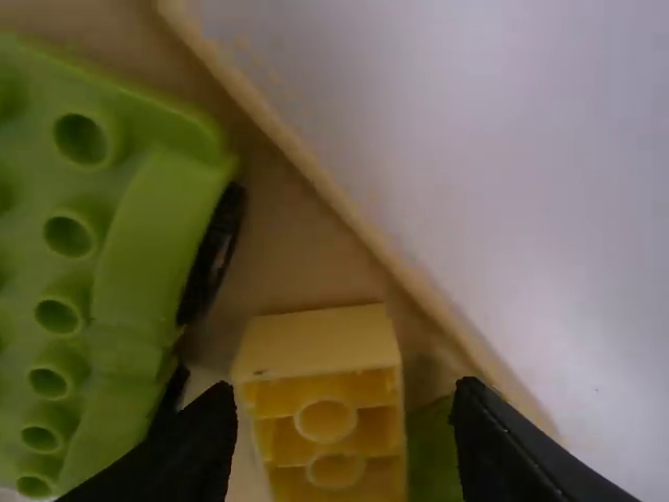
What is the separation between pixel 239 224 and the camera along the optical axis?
0.088m

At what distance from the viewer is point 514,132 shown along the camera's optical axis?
0.082m

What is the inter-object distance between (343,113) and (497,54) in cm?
3.1

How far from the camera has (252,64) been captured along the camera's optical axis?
7.5 cm

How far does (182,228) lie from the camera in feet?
0.205

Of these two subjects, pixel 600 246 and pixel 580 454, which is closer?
pixel 600 246

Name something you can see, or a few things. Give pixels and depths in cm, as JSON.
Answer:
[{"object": "loose yellow block", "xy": [337, 424], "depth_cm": 8.0}, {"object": "wooden tray", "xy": [283, 252], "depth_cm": 9.2}]

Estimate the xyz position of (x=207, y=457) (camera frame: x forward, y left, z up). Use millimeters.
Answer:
(77, 26, -38)

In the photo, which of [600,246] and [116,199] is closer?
[116,199]

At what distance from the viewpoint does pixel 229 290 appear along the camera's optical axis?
9.6 cm

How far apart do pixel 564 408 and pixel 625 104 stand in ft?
0.279

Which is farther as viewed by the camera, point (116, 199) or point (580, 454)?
point (580, 454)

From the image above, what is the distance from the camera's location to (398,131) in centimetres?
8.2

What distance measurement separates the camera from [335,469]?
0.286ft

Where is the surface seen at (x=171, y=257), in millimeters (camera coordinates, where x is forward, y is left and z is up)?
(63, 27, 0)

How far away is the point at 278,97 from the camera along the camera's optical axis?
0.078 metres

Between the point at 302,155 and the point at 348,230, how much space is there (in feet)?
0.064

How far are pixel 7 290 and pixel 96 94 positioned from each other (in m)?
0.038
